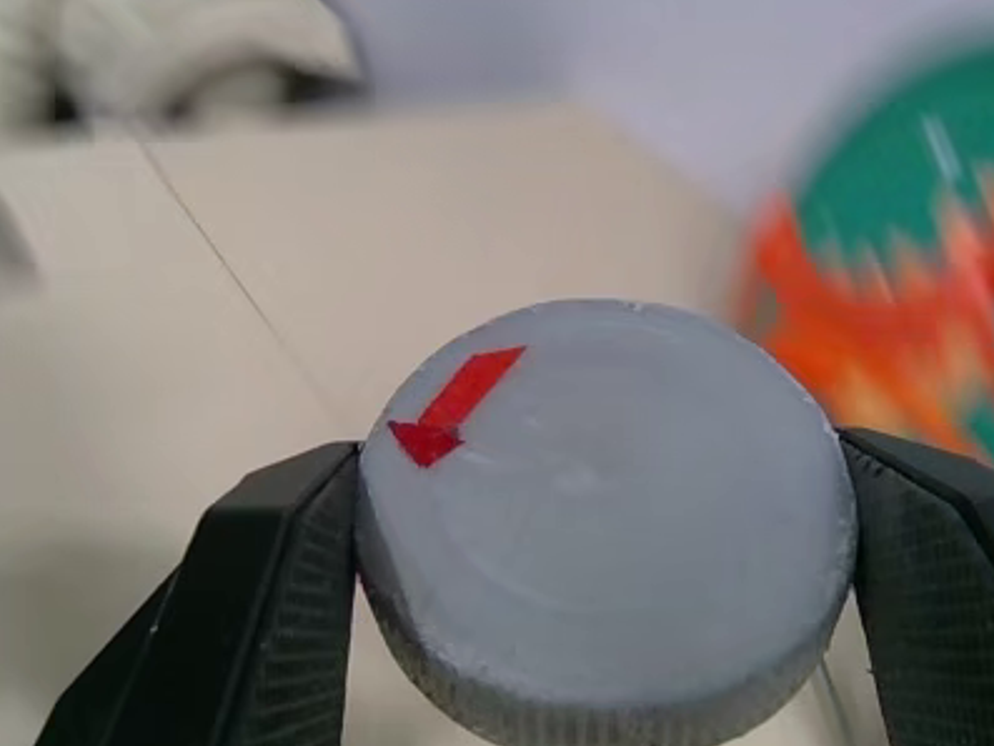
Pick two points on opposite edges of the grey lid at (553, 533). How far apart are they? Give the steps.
True size ~ 4.7 cm
Edge pixels: (359, 533), (855, 533)
Size in pixels = 855 - 359 = 496 px
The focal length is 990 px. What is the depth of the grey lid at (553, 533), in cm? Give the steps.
Distance from the camera = focal length * true size / size in pixels = 990 * 4.7 / 496 = 9.4 cm
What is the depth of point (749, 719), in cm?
8.6
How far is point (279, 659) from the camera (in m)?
0.069
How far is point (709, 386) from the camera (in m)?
0.102
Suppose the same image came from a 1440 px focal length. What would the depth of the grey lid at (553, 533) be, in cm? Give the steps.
Distance from the camera = focal length * true size / size in pixels = 1440 * 4.7 / 496 = 13.6 cm
